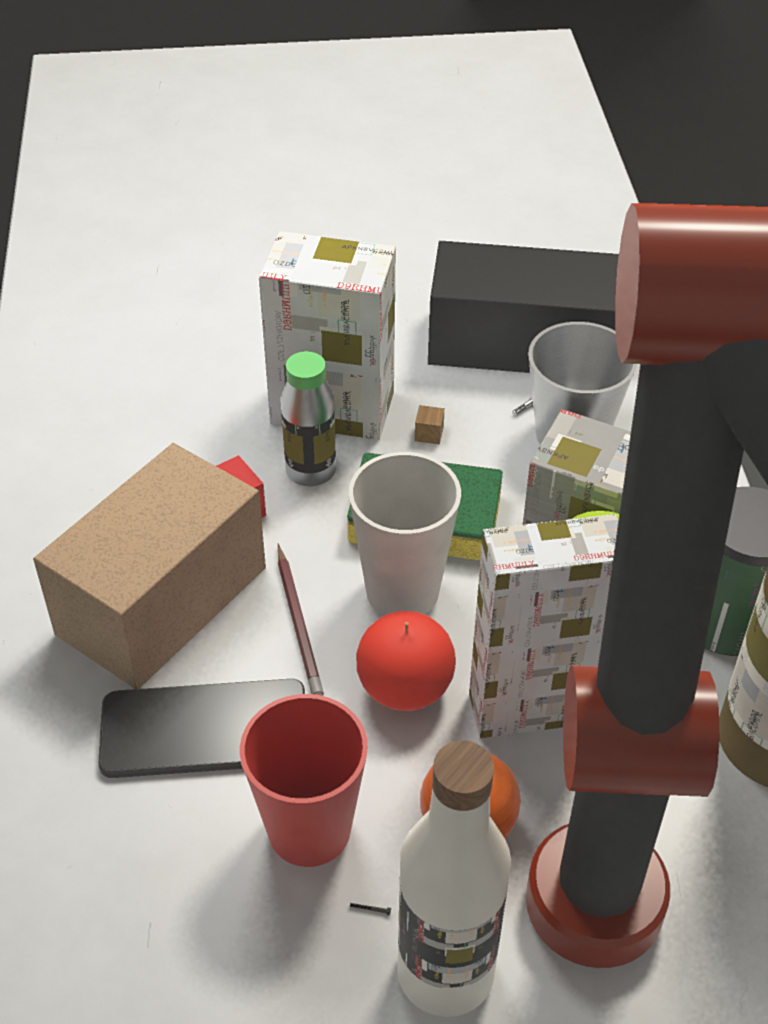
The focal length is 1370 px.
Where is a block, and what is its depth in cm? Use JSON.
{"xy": [429, 424], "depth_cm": 114.1}
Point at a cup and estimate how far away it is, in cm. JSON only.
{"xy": [404, 504], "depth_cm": 102.1}
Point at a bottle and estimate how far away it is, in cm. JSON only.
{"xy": [308, 421], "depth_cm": 106.9}
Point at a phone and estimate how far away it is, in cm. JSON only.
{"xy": [181, 726], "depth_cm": 95.4}
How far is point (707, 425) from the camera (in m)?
0.59
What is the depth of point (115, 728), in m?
0.95
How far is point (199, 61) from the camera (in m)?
1.58
